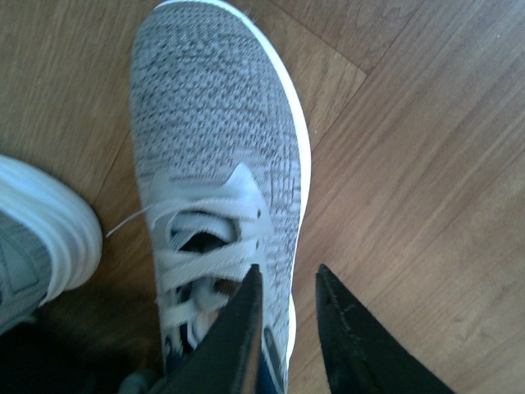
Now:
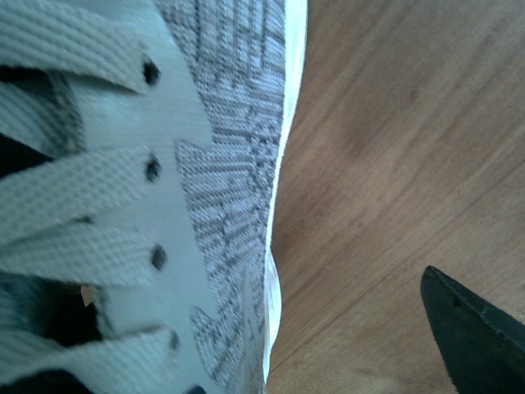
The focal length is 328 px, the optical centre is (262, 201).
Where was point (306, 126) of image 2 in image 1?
[311, 217]
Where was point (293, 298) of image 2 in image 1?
[303, 324]
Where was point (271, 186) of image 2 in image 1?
[293, 250]
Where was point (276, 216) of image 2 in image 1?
[293, 267]
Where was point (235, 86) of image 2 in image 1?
[282, 212]
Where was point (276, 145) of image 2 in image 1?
[296, 232]
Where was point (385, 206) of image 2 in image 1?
[359, 263]
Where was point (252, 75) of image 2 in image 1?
[288, 206]
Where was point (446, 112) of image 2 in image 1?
[387, 211]
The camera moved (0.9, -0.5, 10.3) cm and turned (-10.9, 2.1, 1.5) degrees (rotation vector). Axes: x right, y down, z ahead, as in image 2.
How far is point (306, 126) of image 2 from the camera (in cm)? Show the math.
Match in image 1: (311, 217)
Lens distortion: small
With the camera's turn undone = (311, 217) rotated by (10.9, -2.1, -1.5) degrees = (299, 153)
Parallax in y = 153 - 126 = 27 px
Pixels from centre = 153 - 201 = -48 px
Depth = (focal length * move down - pixels from centre * move ahead) / parallax = (328 * (-0.5) - (-48) * 10.3) / 27 = (-164 - (-494.4)) / 27 = 330.4 / 27 = 12.2 cm
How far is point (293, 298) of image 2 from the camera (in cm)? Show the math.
Match in image 1: (303, 324)
Lens distortion: small
With the camera's turn undone = (303, 324) rotated by (10.9, -2.1, -1.5) degrees = (291, 256)
Parallax in y = 256 - 298 = -42 px
Pixels from centre = 256 - 201 = 55 px
Depth = (focal length * move down - pixels from centre * move ahead) / parallax = (328 * (-0.5) - 55 * 10.3) / (-42) = (-164 - 566.5) / (-42) = -730.5 / (-42) = 17.4 cm
